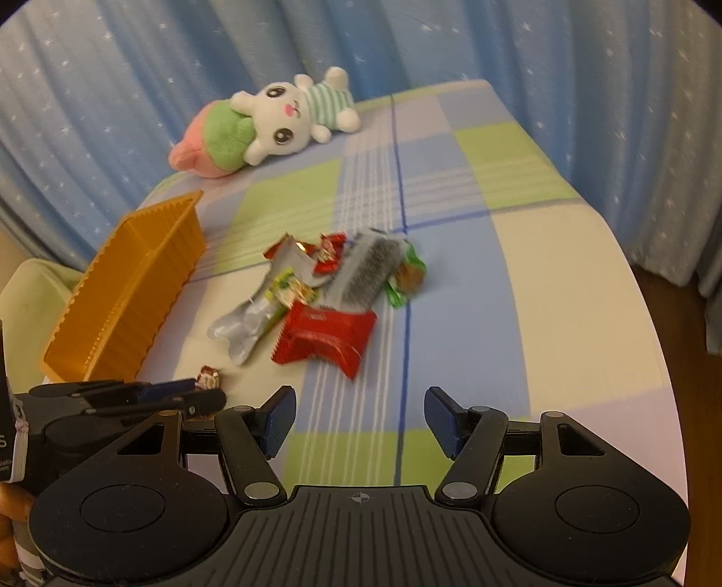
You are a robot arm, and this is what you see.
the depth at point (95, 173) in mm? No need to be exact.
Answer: 713 mm from the camera.
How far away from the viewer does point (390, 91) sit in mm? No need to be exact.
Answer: Its depth is about 596 mm.
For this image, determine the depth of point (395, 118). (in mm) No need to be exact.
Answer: 440 mm.
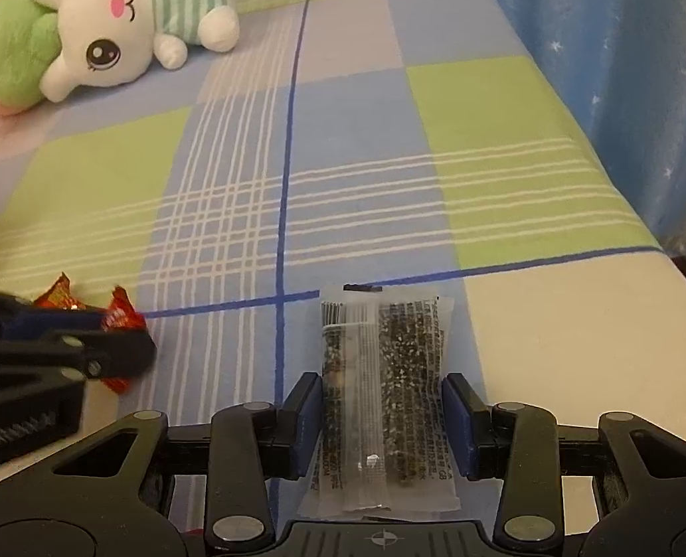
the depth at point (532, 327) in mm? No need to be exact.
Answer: 175 mm from the camera.
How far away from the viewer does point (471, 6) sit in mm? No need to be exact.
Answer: Its depth is about 356 mm.
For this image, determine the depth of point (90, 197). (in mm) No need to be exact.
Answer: 278 mm.
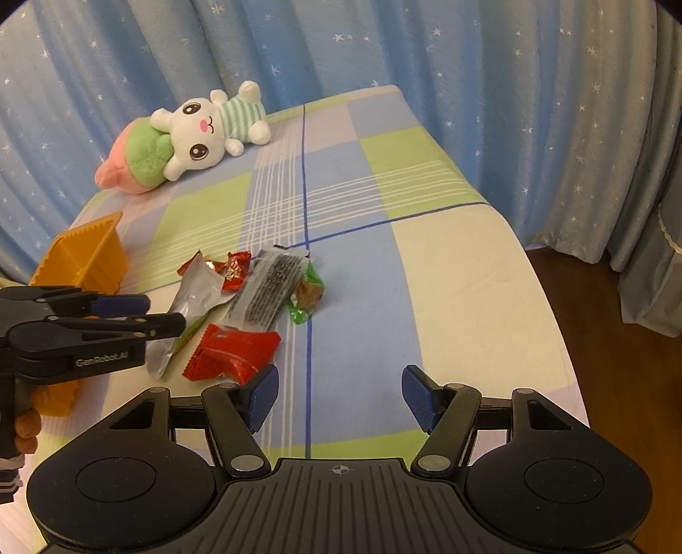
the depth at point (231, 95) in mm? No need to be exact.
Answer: 535 mm from the camera.
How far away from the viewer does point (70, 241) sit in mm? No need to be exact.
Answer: Its depth is about 346 mm.
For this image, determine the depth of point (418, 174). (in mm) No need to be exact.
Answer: 301 mm.
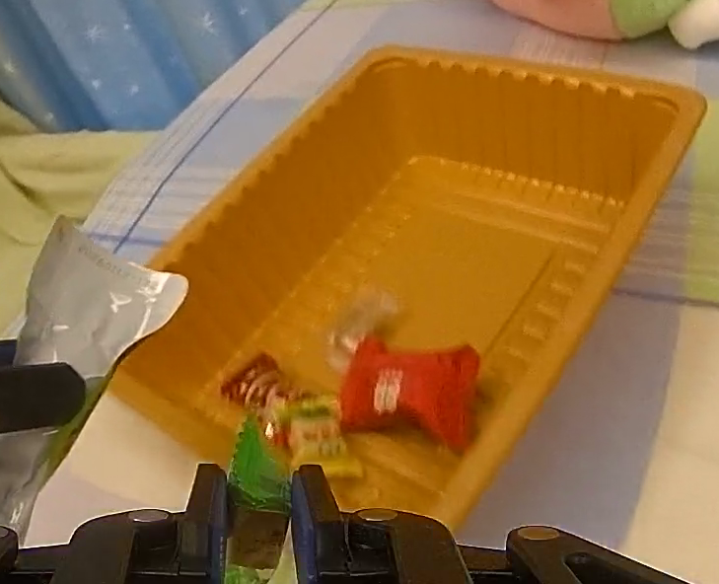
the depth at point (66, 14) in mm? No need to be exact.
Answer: 1074 mm from the camera.
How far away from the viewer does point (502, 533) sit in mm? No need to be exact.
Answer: Its depth is about 276 mm.
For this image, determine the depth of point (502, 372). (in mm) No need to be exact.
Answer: 330 mm.
